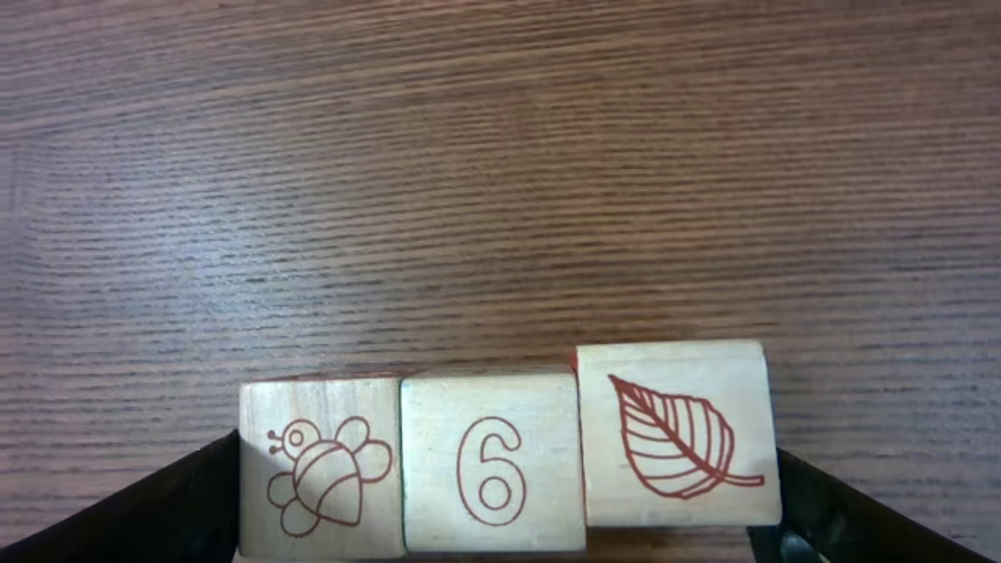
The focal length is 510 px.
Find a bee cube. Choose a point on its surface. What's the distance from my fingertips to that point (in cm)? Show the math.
Where the fingertips would meet: at (494, 466), depth ≈ 9.5 cm
Bee cube: at (321, 494), depth ≈ 8.2 cm
Ahead = object depth − fingertip depth = 8.2 − 9.5 = -1.3 cm
Right of the fingertips ≈ -2.8 cm
Down from the fingertips ≈ 0.0 cm
Total distance = √(ahead² + right² + down²) = √((-1.3)² + (-2.8)² + 0.0²) = 3.1 cm
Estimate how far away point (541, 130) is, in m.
0.12
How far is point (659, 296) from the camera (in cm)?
11.5
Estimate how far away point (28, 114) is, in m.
0.14
